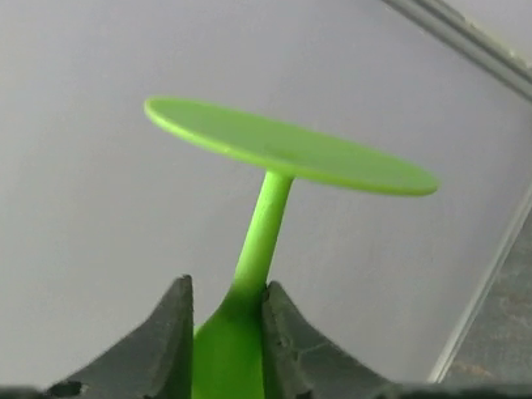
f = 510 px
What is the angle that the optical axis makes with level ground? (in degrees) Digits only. 17
